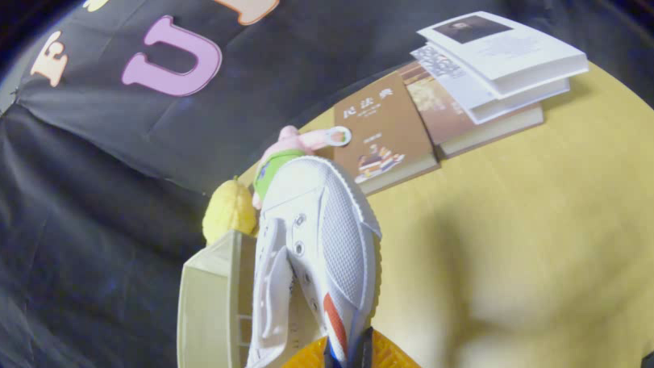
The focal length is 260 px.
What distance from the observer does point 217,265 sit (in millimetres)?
419

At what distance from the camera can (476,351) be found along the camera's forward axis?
0.678 ft

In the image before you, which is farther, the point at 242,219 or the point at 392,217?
the point at 242,219

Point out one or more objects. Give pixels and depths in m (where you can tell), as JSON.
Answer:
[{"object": "table", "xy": [554, 258], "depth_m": 0.204}, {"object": "storage box", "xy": [210, 323], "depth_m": 0.374}, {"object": "shoe", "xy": [319, 258]}, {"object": "doll", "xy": [284, 153], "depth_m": 0.478}, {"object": "lemon-shaped toy", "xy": [229, 212], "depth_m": 0.591}]

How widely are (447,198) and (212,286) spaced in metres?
0.434

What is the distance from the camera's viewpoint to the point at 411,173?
37.8 cm

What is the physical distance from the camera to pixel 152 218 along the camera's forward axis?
847 mm

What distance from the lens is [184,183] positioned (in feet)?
3.250

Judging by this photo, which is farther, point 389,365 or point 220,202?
point 220,202

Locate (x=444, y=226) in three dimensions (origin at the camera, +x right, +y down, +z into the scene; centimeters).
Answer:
(15.4, 5.9, 31.9)

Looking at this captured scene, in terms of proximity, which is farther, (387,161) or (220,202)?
(220,202)

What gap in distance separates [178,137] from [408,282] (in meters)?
0.887

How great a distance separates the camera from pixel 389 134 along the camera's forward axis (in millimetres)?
421

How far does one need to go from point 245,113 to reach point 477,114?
68.8cm

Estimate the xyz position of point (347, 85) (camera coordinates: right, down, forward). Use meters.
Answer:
(0.052, -0.339, 0.741)

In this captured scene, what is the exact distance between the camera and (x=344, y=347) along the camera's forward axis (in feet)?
0.333

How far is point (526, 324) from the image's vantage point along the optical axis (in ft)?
0.618

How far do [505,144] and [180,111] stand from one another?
87.9 cm
